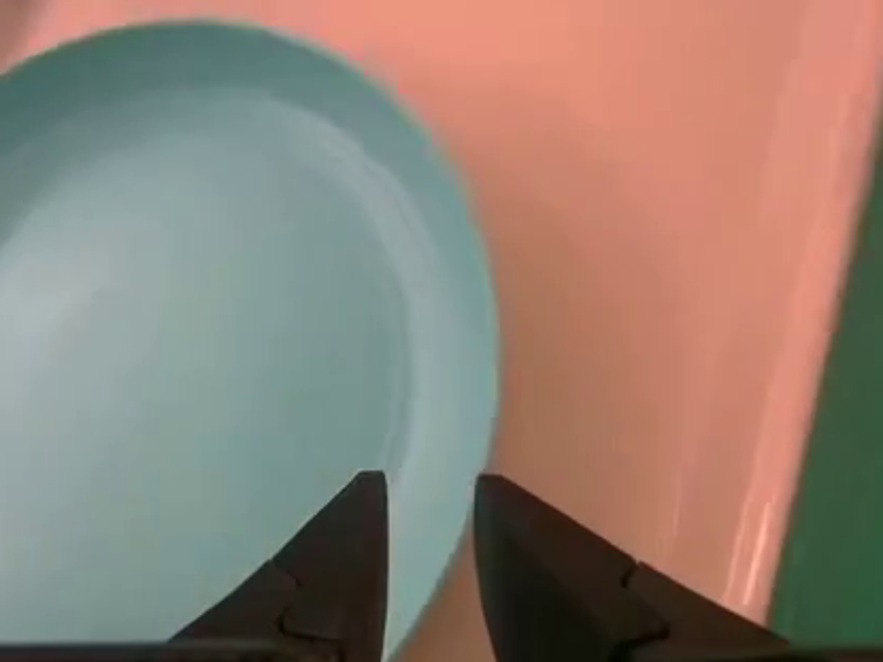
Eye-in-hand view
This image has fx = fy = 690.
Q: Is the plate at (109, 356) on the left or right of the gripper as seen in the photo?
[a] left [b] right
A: a
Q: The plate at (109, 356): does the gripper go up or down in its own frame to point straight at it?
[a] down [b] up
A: a
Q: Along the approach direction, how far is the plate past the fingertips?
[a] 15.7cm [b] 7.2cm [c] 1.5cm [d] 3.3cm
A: a
